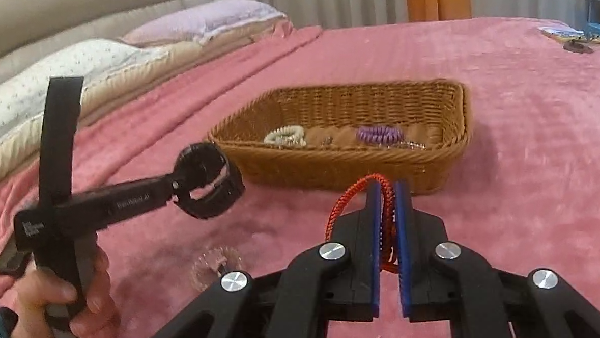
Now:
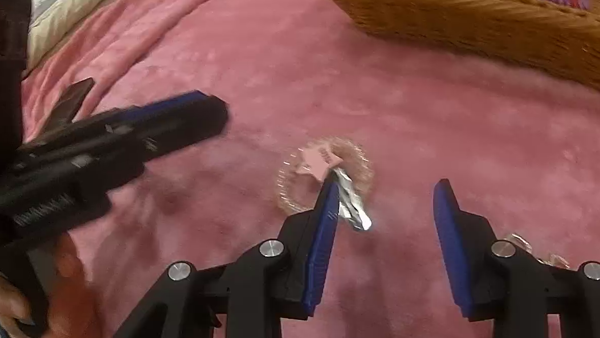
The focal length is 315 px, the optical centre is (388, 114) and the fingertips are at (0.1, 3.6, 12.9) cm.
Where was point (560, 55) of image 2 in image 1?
[365, 180]
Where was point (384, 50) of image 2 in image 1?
[259, 192]
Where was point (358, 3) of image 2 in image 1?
[236, 161]
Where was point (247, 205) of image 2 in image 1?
[175, 288]
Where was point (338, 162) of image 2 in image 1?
[223, 260]
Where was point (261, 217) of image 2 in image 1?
[183, 294]
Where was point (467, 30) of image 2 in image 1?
[308, 173]
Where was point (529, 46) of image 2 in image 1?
[348, 176]
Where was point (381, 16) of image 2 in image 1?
[253, 169]
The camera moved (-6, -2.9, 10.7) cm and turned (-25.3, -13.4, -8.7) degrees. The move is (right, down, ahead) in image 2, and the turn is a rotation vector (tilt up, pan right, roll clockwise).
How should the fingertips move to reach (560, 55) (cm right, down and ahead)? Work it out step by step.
In image 1: (365, 180)
Lens distortion: too large to triangulate
Depth ≈ 17.5 cm
Right of the camera ≈ 10.9 cm
Down from the camera ≈ -3.7 cm
From the fingertips = (right, down, depth) - fingertips = (10.9, -3.7, 17.5) - (0.1, 3.6, 12.9) = (10.8, -7.3, 4.6) cm
Between the fingers? no
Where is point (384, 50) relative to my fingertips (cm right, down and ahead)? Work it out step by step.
In image 1: (259, 192)
Lens distortion: too large to triangulate
Depth ≈ 23.3 cm
Right of the camera = (x - centre x) × depth / focal length = (384 - 388) × 23.3 / 315 = -0.3 cm
Down from the camera = (y - centre y) × depth / focal length = (50 - 114) × 23.3 / 315 = -4.7 cm
From the fingertips = (right, down, depth) - fingertips = (-0.3, -4.7, 23.3) - (0.1, 3.6, 12.9) = (-0.4, -8.3, 10.4) cm
Between the fingers? no
